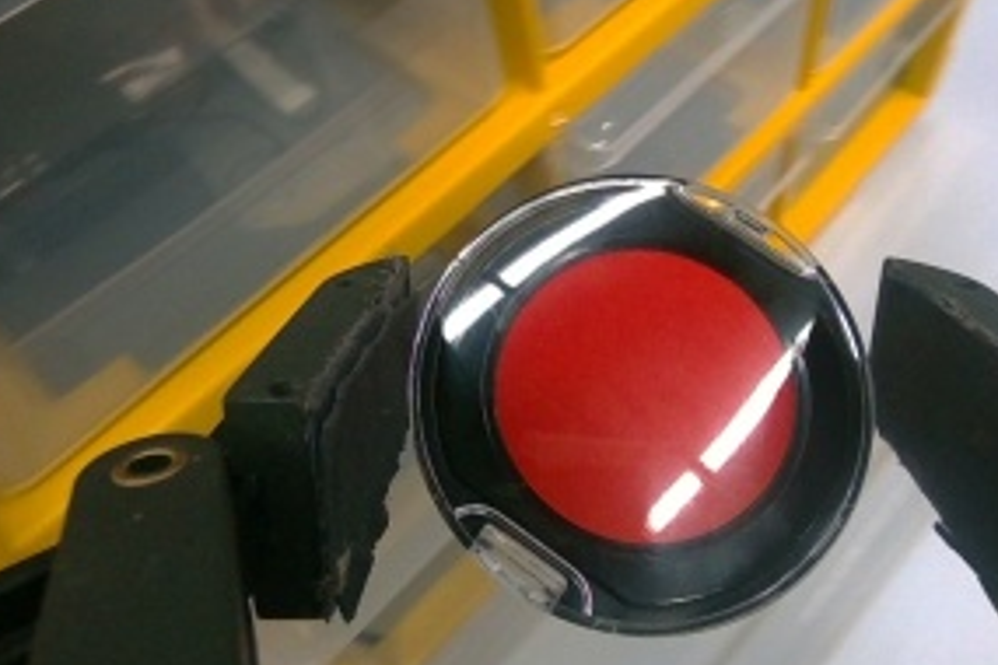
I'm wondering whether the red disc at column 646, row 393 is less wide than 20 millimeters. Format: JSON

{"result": false}

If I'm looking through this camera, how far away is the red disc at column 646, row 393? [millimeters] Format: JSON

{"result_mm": 83}

